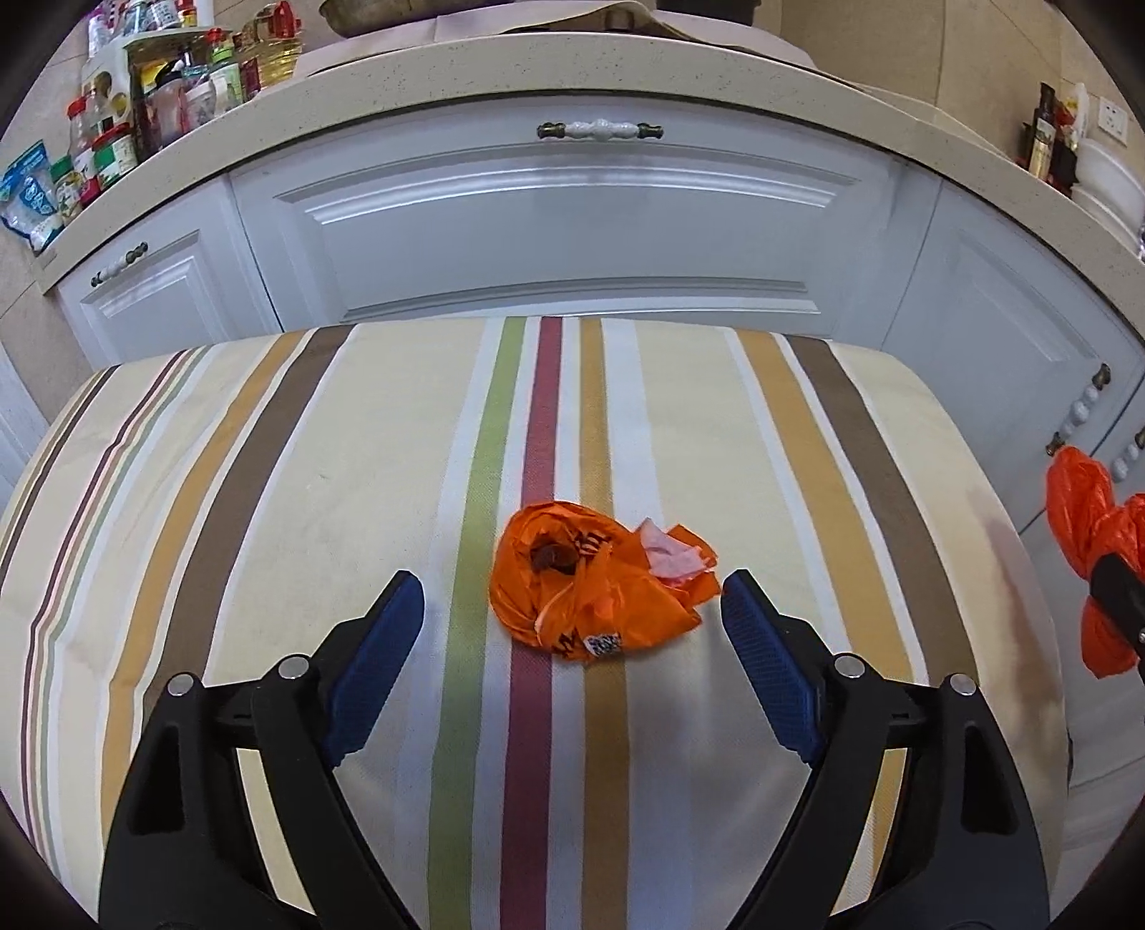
1. 2.4 inches wide hole, the crumpled orange wrapper at pixel x=593, y=586 pass or not
yep
2. Which is farther out, the crumpled orange wrapper at pixel x=593, y=586 or the striped tablecloth at pixel x=322, y=458?
the striped tablecloth
3. What is the longest dimension of the crumpled orange wrapper at pixel x=593, y=586? [inches]
roughly 2.3 inches
